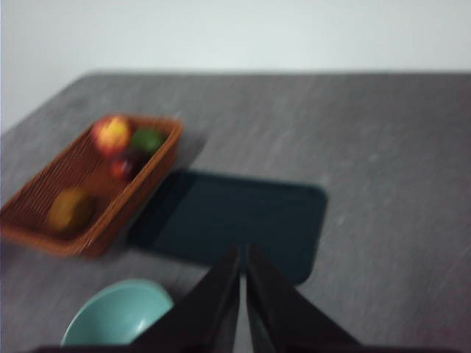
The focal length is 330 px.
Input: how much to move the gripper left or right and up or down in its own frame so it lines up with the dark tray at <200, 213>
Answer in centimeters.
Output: Go 6.1 cm left and 16.1 cm down.
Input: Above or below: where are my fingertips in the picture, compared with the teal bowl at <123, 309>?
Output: The fingertips appear above the teal bowl at <123, 309> in the picture.
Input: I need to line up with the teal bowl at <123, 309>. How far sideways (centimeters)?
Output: 13.7 cm left.
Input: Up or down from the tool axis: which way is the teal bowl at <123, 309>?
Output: The gripper should go down.
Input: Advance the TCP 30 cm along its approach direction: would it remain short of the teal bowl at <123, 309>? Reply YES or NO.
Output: NO
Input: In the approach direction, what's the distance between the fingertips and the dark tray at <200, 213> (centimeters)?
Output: Approximately 33.8 cm.
